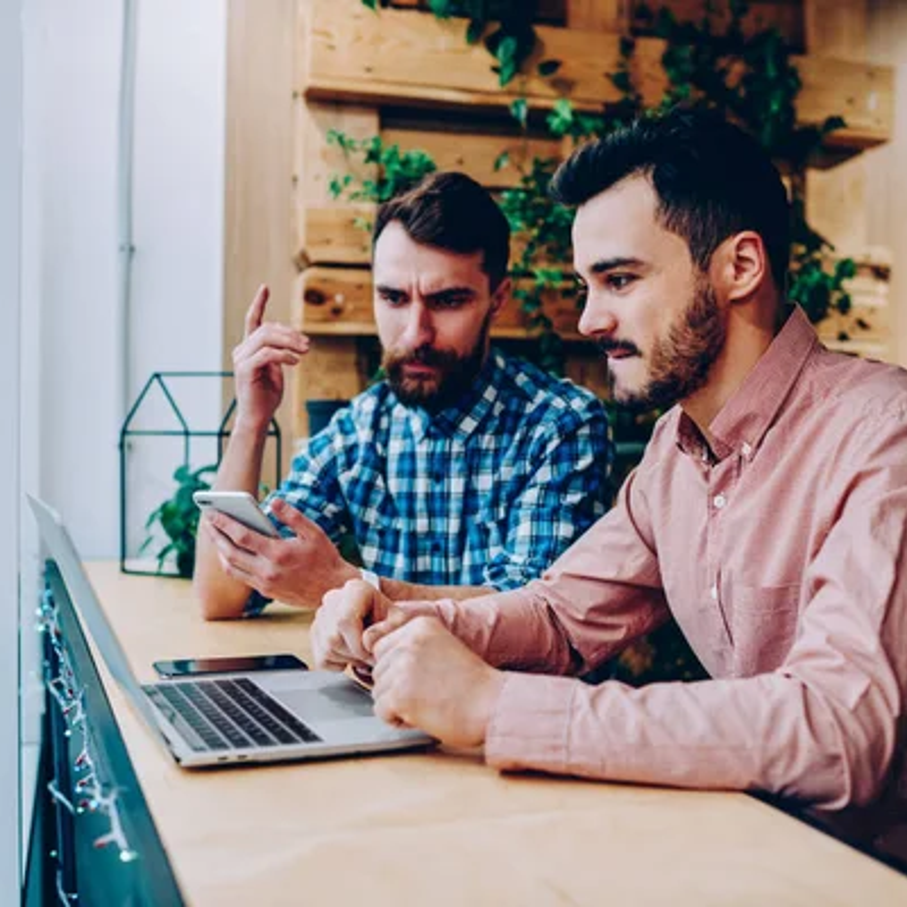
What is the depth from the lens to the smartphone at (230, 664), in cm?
157.4
